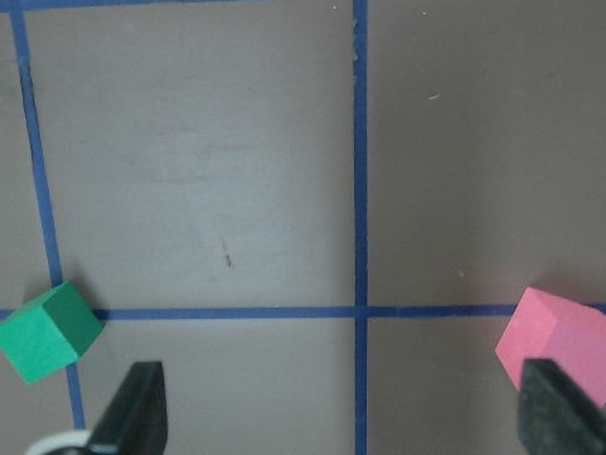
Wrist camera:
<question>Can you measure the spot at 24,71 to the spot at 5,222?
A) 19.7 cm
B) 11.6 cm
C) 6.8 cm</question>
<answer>B</answer>
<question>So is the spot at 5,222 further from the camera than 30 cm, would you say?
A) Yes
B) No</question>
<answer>A</answer>
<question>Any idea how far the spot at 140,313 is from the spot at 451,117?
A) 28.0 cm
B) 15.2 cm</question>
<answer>A</answer>
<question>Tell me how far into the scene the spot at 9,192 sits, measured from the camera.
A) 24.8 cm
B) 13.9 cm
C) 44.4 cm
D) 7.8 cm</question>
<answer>C</answer>
